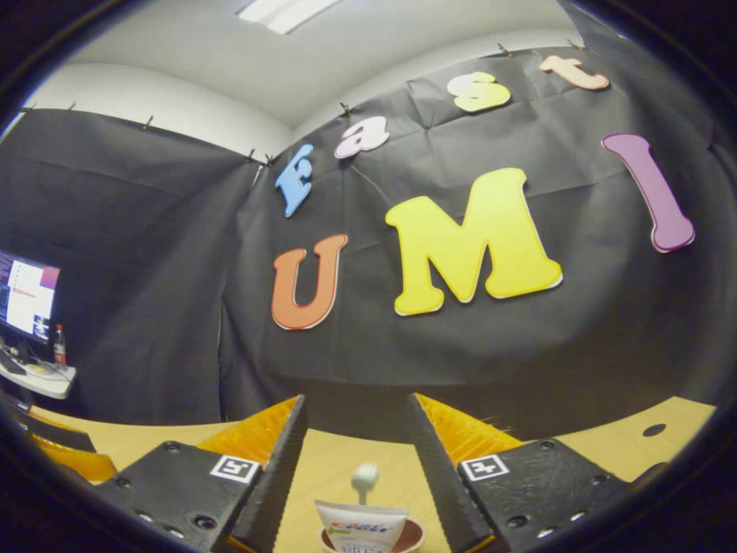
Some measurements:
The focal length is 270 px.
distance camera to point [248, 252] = 113.9 centimeters
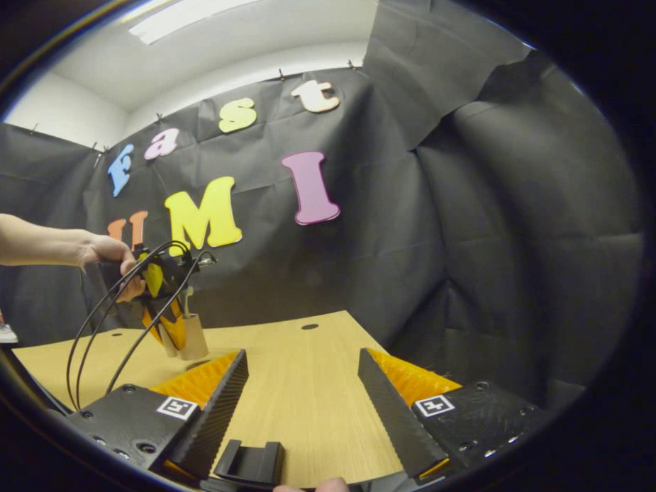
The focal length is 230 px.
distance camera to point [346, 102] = 83.8 centimeters
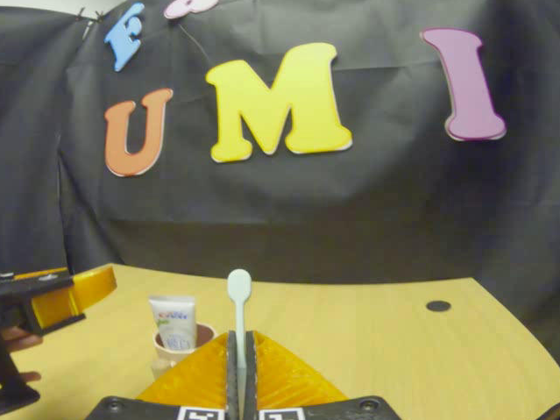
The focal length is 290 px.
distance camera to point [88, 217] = 93.7 centimeters
